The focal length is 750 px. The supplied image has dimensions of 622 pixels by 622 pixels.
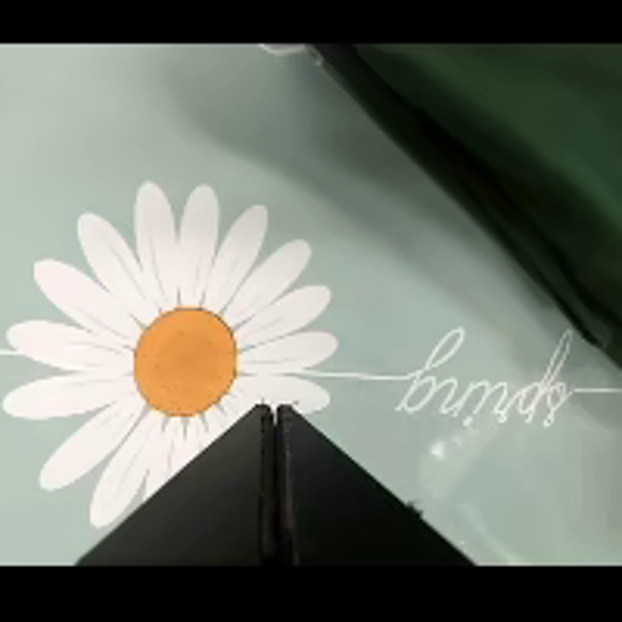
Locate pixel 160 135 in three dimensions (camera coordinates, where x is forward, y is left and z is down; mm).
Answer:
(243, 49, -58)

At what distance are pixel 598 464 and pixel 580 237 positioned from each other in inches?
4.59

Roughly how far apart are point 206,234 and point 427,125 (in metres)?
0.103

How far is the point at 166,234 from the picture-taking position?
24.7 centimetres

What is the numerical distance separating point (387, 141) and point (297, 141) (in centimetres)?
3.9

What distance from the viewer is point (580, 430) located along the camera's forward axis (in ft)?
1.177

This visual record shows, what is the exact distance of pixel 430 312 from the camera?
0.306 metres

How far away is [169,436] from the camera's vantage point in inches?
10.01

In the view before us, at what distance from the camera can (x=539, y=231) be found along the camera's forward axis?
12.97 inches

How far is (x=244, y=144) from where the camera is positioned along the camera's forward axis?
0.847 ft

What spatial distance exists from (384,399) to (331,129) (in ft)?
0.352

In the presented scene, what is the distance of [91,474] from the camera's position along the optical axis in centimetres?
24.2

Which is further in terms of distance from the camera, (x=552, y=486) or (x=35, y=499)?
(x=552, y=486)

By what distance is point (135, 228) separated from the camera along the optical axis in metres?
0.242

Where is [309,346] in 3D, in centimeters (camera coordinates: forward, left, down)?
(27.9, 0.1, 1.3)

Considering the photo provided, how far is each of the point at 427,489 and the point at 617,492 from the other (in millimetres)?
122

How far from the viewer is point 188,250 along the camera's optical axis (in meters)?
0.251

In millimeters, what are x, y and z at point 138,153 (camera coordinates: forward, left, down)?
(240, 56, -51)

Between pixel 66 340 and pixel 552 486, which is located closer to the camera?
pixel 66 340

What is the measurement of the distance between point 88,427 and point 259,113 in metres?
0.122

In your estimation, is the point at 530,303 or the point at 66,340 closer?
the point at 66,340
